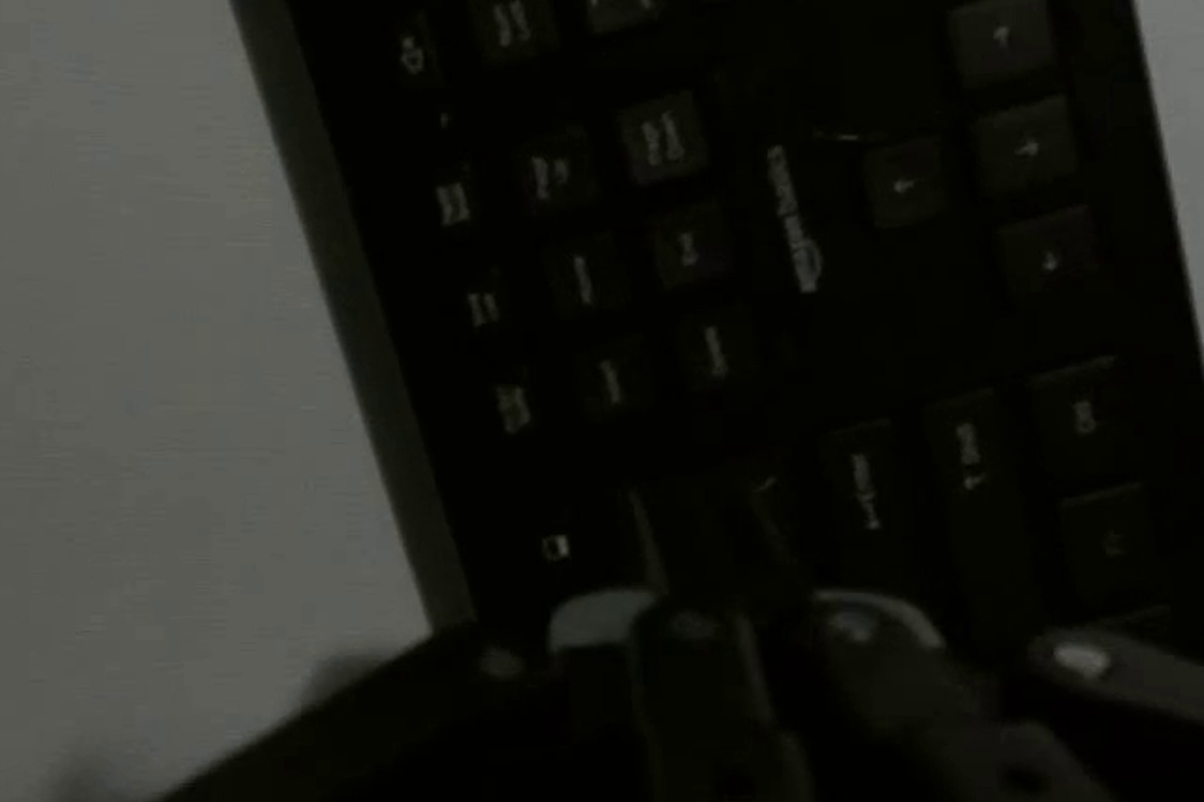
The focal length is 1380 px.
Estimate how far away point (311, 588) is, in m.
0.287
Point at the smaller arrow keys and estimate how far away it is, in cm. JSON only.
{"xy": [1029, 147], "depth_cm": 23.5}
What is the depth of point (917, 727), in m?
0.107
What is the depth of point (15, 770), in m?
0.308
